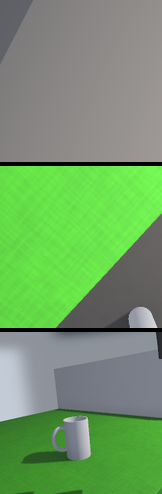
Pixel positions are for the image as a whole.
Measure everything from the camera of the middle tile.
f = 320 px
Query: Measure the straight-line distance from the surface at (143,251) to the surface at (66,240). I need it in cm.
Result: 80.0 cm.
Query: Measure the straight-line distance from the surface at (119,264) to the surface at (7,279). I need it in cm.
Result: 79.6 cm.
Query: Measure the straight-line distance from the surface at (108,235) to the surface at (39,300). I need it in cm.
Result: 10.8 cm.
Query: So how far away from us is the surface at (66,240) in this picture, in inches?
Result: 14.1 in.
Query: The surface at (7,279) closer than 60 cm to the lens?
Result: Yes.
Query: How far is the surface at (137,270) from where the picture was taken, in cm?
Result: 113.2 cm.
